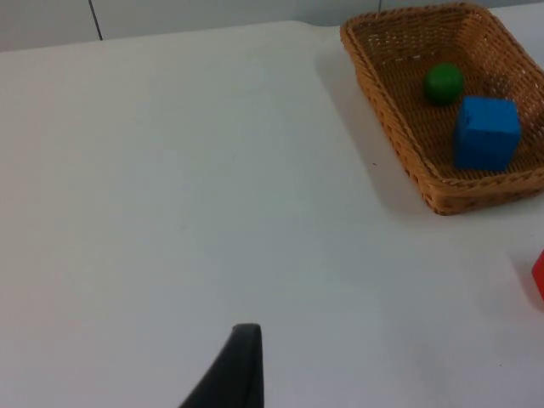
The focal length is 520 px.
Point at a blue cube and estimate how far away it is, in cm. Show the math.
Pixel: (484, 131)
Opposite edges: (485, 170), (489, 98)
Span in pixels = √((489 − 485)² + (170 − 98)²) = 72 px
True span ≈ 7.0 cm
Depth = focal length × true span ÷ span in pixels = 520 × 7.0 ÷ 72 = 50.6 cm
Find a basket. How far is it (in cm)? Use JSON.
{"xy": [399, 127], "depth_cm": 50.1}
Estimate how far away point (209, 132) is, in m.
0.598
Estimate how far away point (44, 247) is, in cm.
49.3
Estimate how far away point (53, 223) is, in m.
0.513
